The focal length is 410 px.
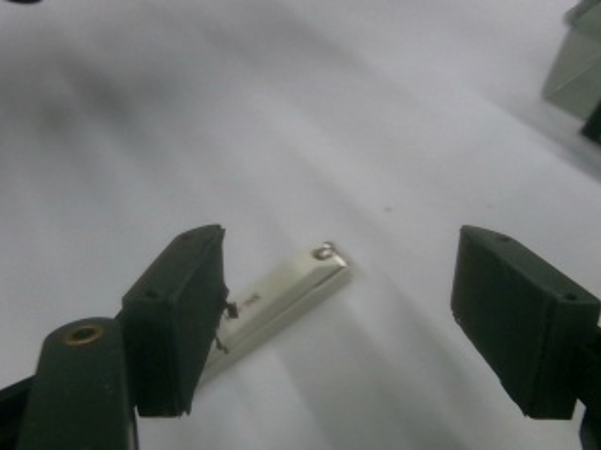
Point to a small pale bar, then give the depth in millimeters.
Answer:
(280, 293), 118 millimeters

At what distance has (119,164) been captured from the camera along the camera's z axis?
16.9 cm

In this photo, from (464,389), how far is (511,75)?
5.34 inches

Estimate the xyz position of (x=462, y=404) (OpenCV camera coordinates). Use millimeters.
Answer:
(44, 48, 109)

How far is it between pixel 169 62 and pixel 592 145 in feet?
0.62

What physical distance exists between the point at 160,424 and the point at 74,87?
6.54 inches

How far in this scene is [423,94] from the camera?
174 mm

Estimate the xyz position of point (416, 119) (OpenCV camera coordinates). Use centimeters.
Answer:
(4.7, -4.4, 16.7)

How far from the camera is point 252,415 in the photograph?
0.11 metres

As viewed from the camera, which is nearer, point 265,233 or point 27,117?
point 265,233

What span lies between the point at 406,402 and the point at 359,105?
0.12 m

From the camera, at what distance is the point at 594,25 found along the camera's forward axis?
129 mm

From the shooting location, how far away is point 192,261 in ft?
0.26

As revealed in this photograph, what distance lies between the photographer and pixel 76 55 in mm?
213

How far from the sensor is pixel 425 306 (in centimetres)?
12.5

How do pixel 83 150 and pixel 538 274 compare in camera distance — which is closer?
pixel 538 274

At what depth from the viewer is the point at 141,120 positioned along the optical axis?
0.597 feet
